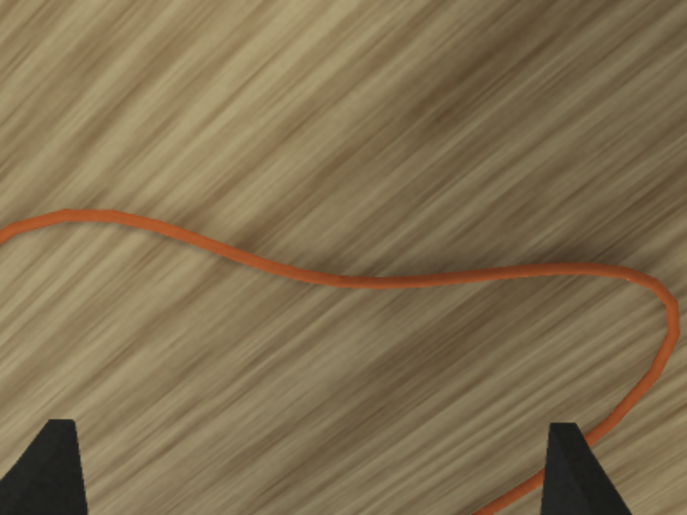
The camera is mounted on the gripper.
please estimate depth for the point at (199, 372)
Answer: 9.1 inches
What is the distance between the camera and the point at (261, 348)?
Answer: 9.0 inches
the depth at the point at (540, 266)?
Answer: 8.3 inches
